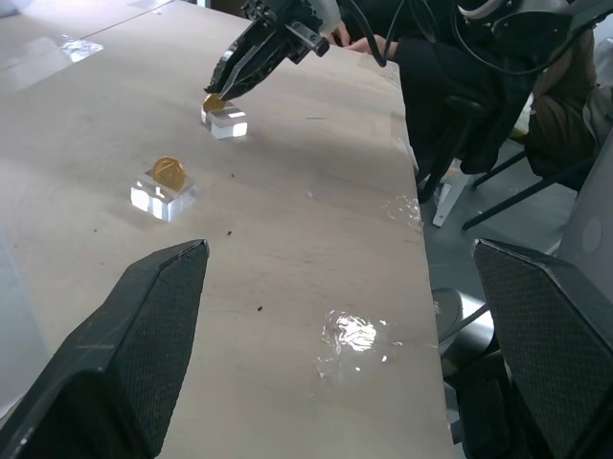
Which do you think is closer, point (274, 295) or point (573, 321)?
point (573, 321)

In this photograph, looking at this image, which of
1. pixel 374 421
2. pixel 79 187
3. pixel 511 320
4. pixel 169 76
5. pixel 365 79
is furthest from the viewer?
pixel 365 79

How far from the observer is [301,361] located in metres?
0.175

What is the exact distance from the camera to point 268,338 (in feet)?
0.590

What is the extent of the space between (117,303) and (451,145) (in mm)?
1053

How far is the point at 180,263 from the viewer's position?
82 millimetres

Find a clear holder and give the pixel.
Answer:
(163, 197)

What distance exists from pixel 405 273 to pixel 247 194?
0.117 meters

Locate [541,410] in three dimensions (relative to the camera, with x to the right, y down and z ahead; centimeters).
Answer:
(4.3, 3.4, 7.2)

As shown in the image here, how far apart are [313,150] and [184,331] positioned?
0.862ft

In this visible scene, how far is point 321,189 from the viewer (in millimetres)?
286

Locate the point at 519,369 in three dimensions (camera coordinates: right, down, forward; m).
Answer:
(0.044, 0.029, 0.080)

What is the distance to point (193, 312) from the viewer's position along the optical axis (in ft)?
0.294

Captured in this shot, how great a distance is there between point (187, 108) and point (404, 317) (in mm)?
258

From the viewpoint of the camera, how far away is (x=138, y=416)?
0.204 feet

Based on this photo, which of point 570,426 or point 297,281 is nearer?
point 570,426

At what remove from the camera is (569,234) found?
0.264 meters

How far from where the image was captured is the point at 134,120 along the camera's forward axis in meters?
0.304
